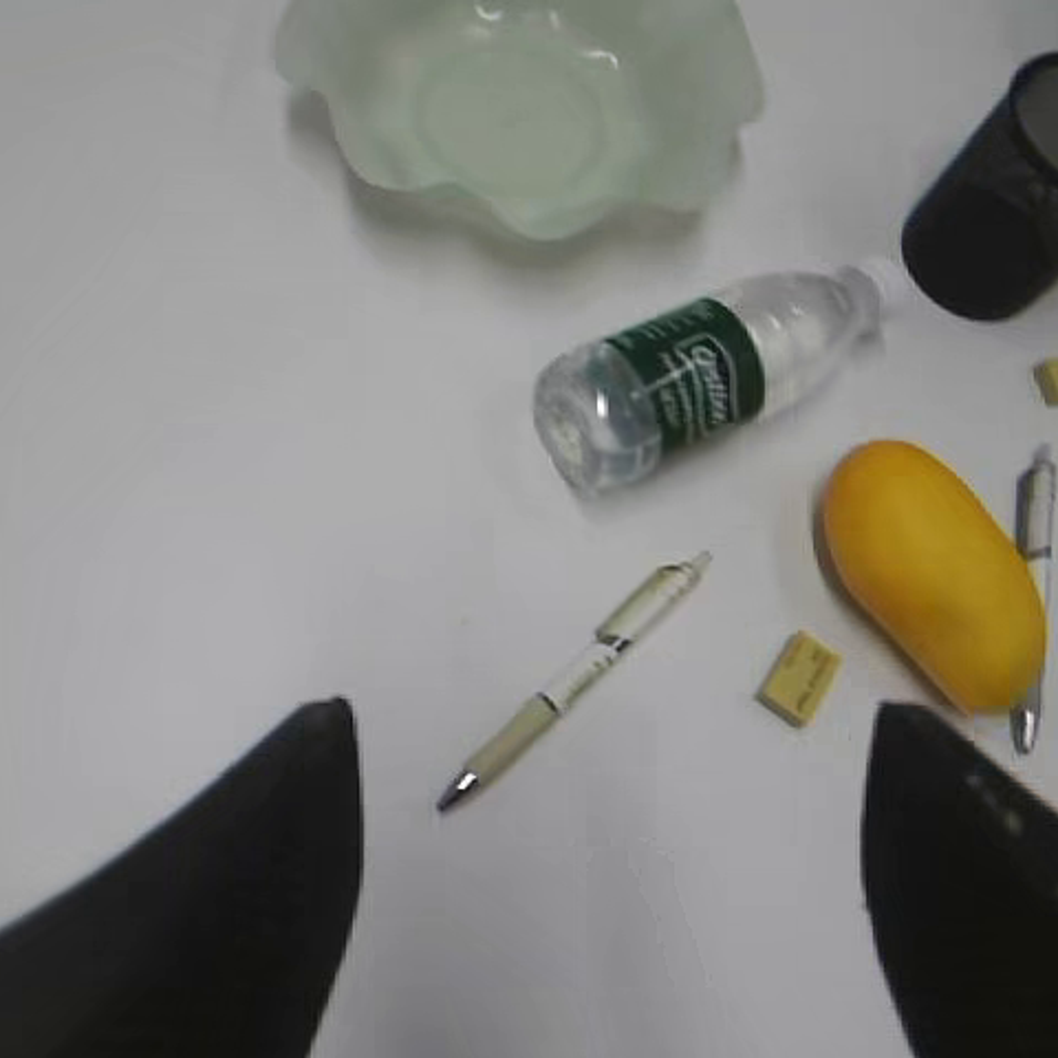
In pixel coordinates where y counts downward from the top row, which of the smooth oval yellow-orange mango or the bottle at [715, 364] has the smaller y value? Return JSON.
Answer: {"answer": "the bottle"}
Which of the eraser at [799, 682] or the smooth oval yellow-orange mango would throw a shadow covering less area if both stood equally far from a single light? Return JSON.
Answer: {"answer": "the eraser"}
Shifting the bottle at [715, 364] which way, left or right in the camera view, would widen the horizontal gap between it and the smooth oval yellow-orange mango? Return JSON.
Answer: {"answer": "left"}
To slide the bottle at [715, 364] away from the smooth oval yellow-orange mango, which way should I push it, right or left, from the camera's view? Return JSON.
Answer: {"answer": "left"}
To fill a windowsill from end to end, which would you need a greater number of, the eraser or the bottle at [715, 364]? Return JSON.
Answer: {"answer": "the eraser"}
After spinning the image a half circle, would the eraser lie right or left of centre? Return JSON.
Answer: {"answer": "left"}
